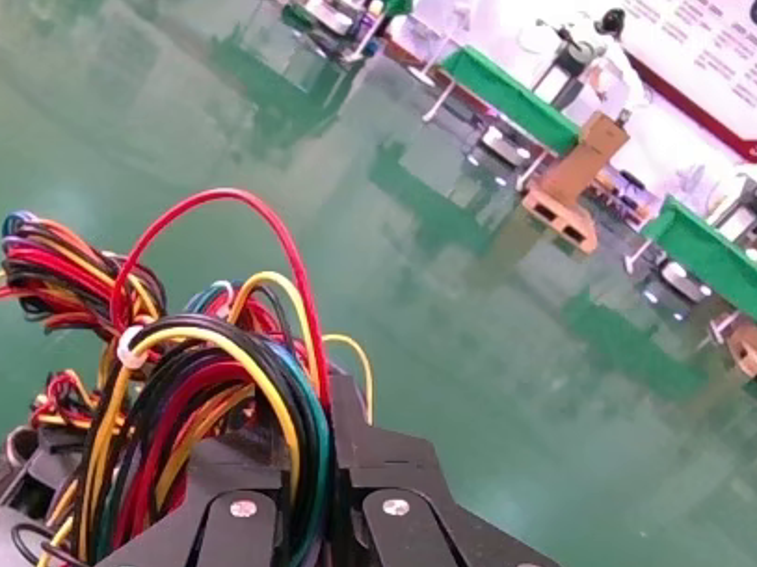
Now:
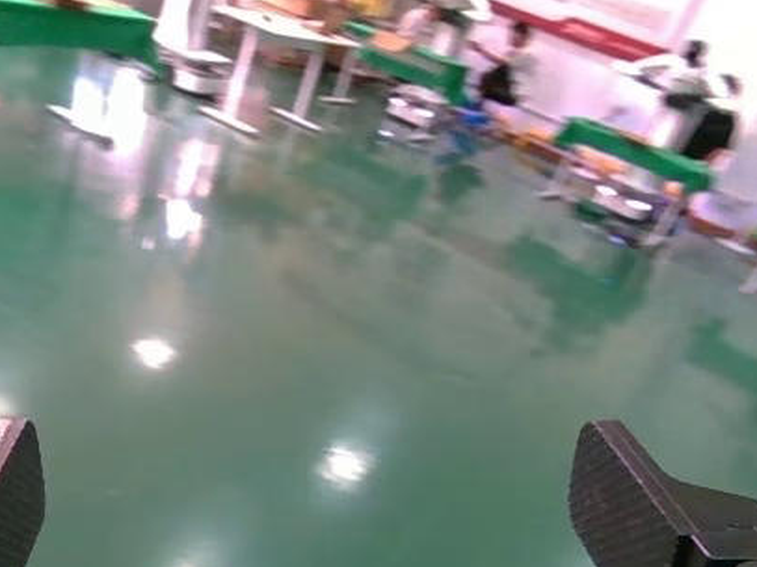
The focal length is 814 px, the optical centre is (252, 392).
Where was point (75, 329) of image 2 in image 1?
out of view
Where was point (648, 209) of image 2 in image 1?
[350, 24]
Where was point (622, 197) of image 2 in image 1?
[329, 8]
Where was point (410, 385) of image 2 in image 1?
[104, 175]
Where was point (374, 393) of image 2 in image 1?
[65, 179]
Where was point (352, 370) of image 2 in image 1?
[42, 153]
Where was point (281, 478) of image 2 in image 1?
out of view
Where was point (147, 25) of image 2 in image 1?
out of view
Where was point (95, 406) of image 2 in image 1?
out of view
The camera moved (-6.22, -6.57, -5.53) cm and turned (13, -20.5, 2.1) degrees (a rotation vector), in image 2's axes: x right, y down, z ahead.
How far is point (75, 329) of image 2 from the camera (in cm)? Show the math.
In image 1: out of view, so can't triangulate
Estimated depth ≈ 245.3 cm
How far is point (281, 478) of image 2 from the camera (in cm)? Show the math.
In image 1: out of view, so can't triangulate
Estimated depth ≈ 211.5 cm
